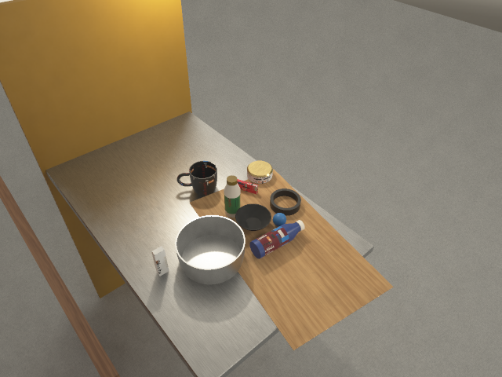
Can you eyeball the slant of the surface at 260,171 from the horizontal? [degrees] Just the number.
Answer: 1
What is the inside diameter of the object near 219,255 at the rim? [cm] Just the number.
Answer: 17.2
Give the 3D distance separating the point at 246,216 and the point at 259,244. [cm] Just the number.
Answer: 14.5
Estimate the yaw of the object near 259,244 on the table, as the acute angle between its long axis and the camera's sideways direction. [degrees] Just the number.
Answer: 35
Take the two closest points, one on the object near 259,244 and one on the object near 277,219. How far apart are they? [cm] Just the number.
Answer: 1.1
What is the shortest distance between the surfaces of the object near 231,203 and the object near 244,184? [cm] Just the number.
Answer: 7.5
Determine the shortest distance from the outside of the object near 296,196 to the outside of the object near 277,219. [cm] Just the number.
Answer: 1.8
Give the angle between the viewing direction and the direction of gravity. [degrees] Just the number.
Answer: 47
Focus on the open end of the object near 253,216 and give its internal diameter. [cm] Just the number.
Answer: 9.8
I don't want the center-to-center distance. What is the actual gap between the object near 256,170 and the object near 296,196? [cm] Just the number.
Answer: 6.3
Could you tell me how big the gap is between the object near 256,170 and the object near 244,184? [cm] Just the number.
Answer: 3.4
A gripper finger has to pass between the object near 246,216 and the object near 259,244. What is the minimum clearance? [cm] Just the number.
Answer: 1.9
